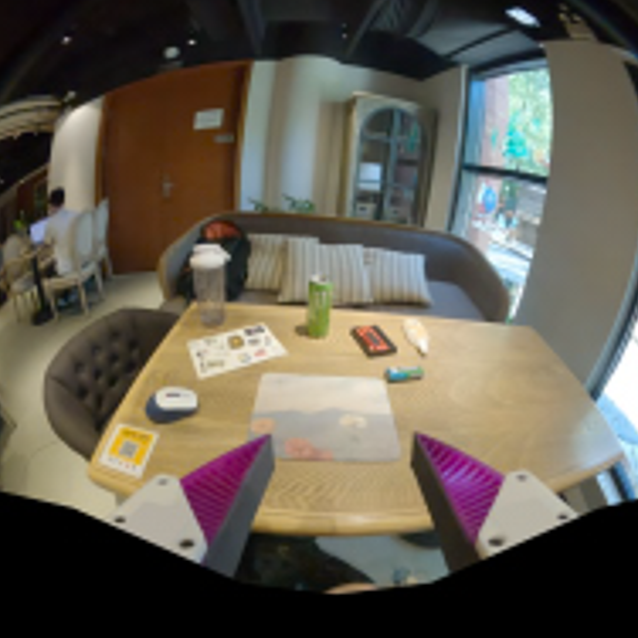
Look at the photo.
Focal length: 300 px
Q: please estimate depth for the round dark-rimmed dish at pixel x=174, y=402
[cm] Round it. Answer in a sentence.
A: The camera is separated from the round dark-rimmed dish at pixel x=174, y=402 by 49 centimeters.
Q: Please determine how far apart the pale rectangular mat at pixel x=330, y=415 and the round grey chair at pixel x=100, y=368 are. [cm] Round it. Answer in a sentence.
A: In the real scene, the pale rectangular mat at pixel x=330, y=415 and the round grey chair at pixel x=100, y=368 are separated by 80 centimeters, point to point.
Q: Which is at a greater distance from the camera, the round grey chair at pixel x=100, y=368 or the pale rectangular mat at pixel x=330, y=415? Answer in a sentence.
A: Comparing the round grey chair at pixel x=100, y=368 with the pale rectangular mat at pixel x=330, y=415, the object at greater depth is the round grey chair.
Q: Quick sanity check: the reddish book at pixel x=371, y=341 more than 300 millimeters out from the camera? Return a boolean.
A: True
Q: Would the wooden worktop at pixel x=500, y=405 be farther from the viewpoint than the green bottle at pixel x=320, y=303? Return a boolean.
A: False
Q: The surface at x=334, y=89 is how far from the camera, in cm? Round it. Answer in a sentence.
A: In this image, the depth of the surface at x=334, y=89 is roughly 241 centimeters.
